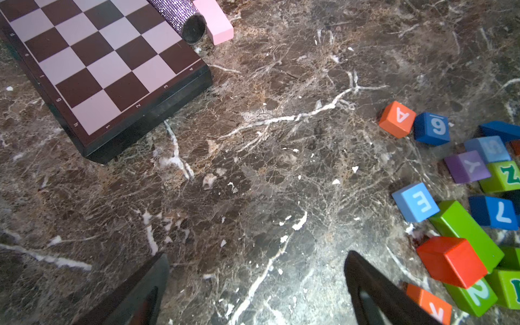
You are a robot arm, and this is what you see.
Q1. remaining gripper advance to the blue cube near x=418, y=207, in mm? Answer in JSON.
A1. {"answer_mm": 80}

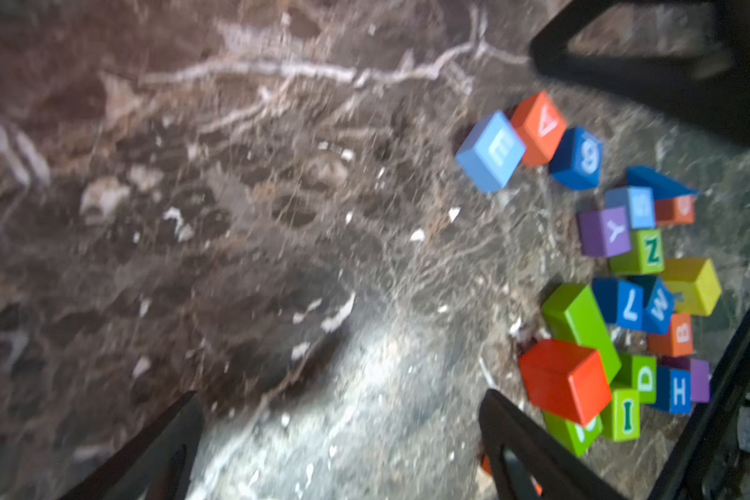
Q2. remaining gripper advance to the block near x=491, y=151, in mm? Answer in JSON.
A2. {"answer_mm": 98}

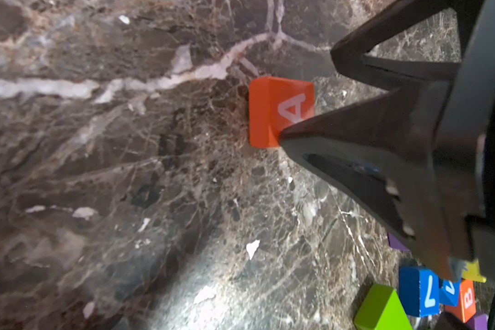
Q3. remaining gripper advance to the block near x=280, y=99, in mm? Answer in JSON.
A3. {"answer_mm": 72}

